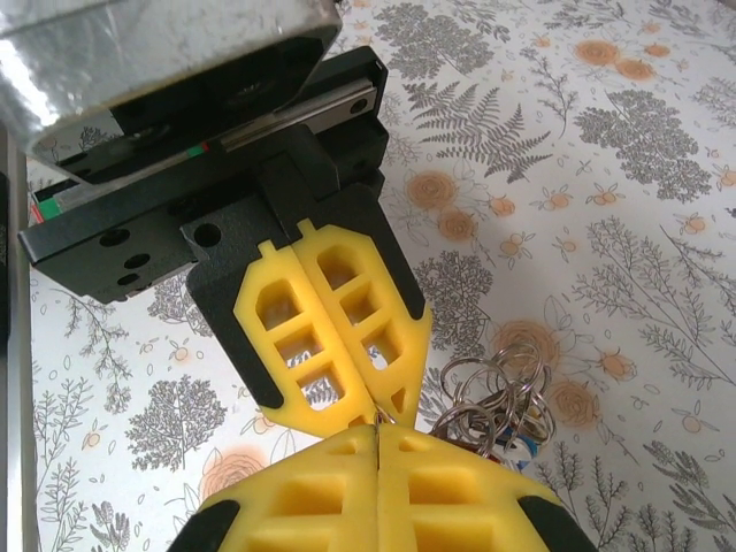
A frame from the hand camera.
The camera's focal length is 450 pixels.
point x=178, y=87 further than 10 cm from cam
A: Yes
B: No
B
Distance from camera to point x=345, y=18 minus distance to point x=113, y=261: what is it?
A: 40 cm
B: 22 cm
A
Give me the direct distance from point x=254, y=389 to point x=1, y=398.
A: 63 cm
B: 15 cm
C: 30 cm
C
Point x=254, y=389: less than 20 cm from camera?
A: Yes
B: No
A
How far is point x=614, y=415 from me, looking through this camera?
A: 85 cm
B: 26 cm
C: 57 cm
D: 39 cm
B
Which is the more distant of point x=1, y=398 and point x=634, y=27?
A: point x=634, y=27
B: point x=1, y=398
A
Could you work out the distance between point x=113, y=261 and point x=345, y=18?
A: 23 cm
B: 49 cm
B
